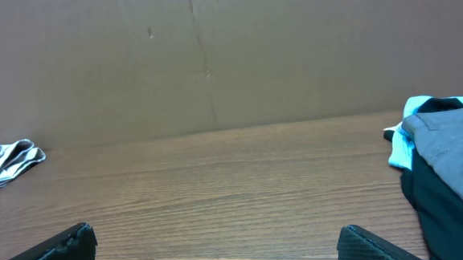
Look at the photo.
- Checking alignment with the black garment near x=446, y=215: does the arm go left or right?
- right
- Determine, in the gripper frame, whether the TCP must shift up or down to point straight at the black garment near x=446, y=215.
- down
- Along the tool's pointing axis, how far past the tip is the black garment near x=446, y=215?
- around 14.8 centimeters
